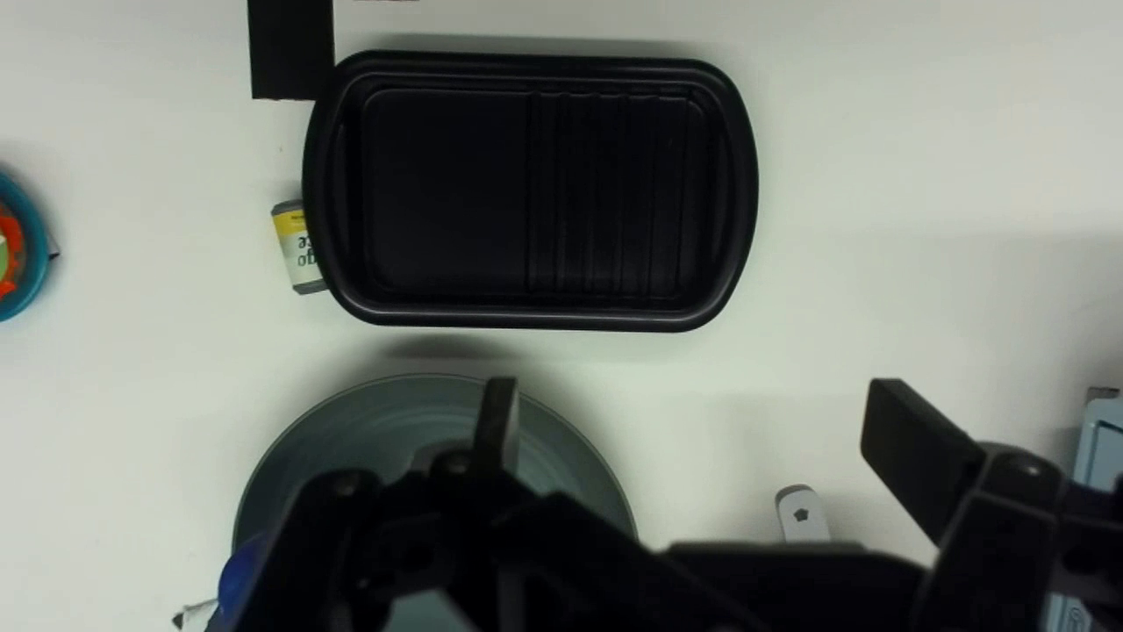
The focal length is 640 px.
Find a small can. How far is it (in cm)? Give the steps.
Position in the image: (305, 277)
Opposite edges: (285, 202), (310, 292)
Size in pixels = sqrt((310 - 285)^2 + (292 - 202)^2) = 93 px
Actual size: about 5.4 cm
Depth = focal length * actual size / size in pixels = 640 * 5.4 / 93 = 37.2 cm
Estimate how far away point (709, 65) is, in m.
0.356
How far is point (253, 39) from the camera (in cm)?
38.0
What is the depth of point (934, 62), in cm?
37.8
